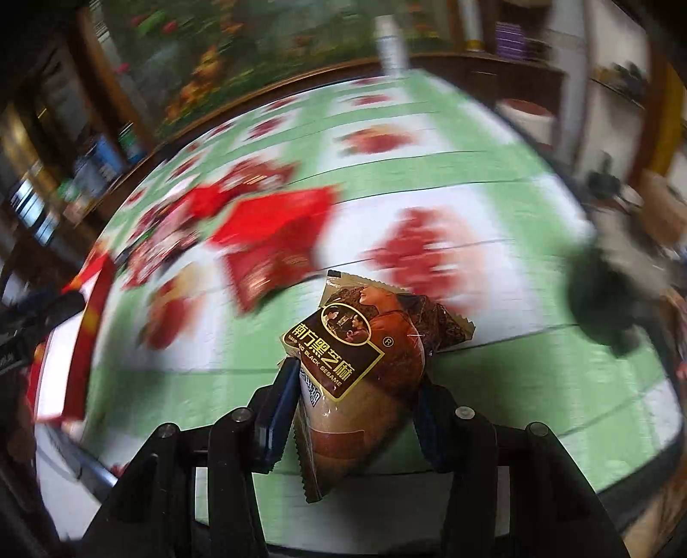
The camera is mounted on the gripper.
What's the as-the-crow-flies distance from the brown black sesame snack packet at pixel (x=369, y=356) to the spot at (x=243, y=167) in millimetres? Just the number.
350

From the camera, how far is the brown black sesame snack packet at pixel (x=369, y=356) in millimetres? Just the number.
95

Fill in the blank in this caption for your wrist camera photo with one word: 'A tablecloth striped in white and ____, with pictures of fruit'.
green

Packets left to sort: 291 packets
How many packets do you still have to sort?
291 packets

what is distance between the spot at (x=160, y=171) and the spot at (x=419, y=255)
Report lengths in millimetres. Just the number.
756

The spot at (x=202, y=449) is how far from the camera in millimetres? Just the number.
63

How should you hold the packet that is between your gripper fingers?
Gently, without crushing or tearing it.

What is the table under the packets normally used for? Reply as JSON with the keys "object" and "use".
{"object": "table", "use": "eating meals and setting things down on"}

